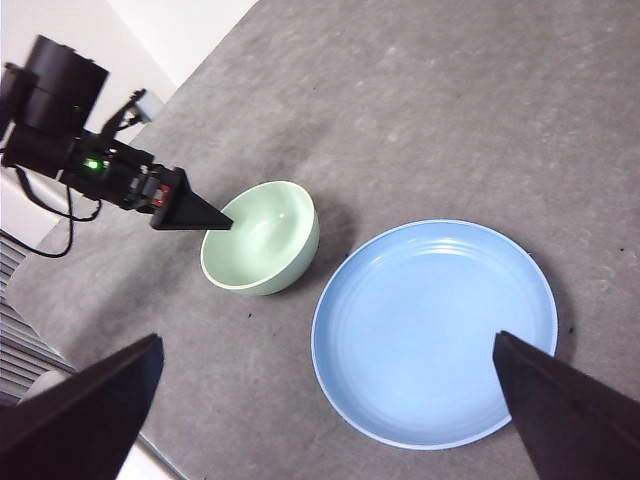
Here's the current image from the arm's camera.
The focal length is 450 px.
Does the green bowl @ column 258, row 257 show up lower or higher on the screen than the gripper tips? higher
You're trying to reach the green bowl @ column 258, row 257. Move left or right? left
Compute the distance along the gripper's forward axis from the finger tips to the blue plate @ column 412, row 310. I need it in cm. approximately 24.5 centimeters
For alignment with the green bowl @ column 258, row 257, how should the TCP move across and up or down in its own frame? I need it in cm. 7.8 centimeters to the left, 13.1 centimeters down
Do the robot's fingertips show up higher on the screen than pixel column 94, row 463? yes
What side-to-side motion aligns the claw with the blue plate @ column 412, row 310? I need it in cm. 7.5 centimeters to the right
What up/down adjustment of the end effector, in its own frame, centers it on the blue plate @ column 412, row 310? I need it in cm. 13.2 centimeters down
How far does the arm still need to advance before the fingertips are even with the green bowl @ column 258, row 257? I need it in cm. approximately 36.0 centimeters
